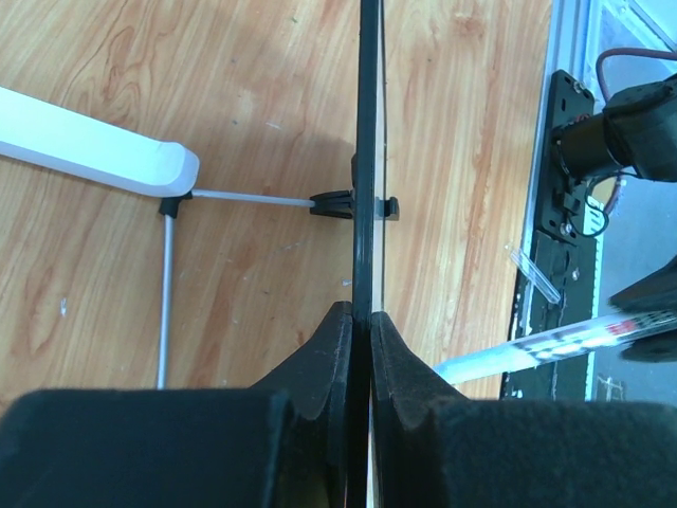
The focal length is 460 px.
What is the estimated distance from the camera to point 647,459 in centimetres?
2.9

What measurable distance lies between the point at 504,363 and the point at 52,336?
0.238 m

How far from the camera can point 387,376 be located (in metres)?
0.085

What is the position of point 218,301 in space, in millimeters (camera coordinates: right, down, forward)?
(-78, 31, 300)

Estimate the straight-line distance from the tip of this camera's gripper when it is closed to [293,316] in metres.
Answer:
0.180

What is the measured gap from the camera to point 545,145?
1.591 feet

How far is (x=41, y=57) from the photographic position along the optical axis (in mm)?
272

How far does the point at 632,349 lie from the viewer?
14.2cm

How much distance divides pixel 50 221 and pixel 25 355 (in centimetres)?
7.3

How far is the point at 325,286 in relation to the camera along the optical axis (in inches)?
13.35

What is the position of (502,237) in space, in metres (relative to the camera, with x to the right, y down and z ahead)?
(0.161, -0.016, 0.439)

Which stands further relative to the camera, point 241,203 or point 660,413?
point 241,203

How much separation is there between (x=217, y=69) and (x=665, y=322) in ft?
0.993

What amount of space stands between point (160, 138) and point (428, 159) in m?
0.223

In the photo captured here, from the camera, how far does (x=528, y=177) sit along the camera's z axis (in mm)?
469

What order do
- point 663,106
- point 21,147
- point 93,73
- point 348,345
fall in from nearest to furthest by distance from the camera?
point 348,345
point 21,147
point 93,73
point 663,106

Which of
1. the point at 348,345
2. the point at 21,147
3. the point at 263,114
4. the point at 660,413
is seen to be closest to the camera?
the point at 660,413

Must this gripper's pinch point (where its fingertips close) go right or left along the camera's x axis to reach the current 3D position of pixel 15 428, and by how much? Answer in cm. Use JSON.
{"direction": "left", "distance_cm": 3.0}

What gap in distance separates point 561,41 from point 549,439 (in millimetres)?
622

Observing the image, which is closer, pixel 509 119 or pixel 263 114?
pixel 263 114

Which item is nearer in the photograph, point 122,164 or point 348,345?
point 348,345

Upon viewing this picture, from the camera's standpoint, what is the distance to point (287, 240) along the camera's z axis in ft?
1.080

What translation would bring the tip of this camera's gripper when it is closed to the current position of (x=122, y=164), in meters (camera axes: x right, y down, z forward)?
(-0.130, -0.071, 0.116)

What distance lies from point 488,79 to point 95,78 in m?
0.354

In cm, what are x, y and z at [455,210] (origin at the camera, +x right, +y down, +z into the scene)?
(10.7, -4.0, 41.3)

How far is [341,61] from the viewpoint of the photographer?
37.4cm

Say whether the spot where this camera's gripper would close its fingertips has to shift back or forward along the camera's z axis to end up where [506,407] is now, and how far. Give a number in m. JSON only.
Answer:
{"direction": "back", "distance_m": 0.117}
